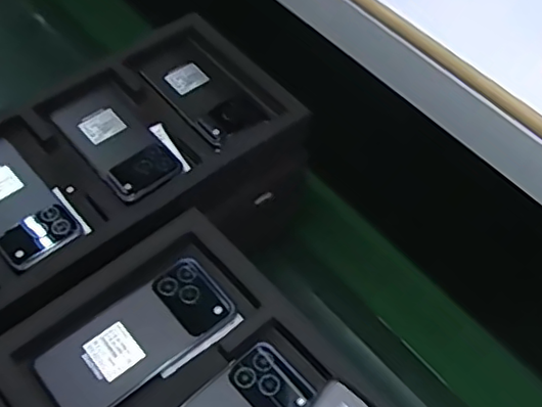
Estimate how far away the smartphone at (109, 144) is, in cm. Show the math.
Edges: (77, 98), (156, 188)
Actual size across the view ≈ 12.9 cm
Size in the image = √((156 − 77)² + (188 − 98)²) = 120 px
Focal length ≈ 610 px
Distance = focal length × actual size ÷ size in the image = 610 × 12.9 ÷ 120 = 65.6 cm
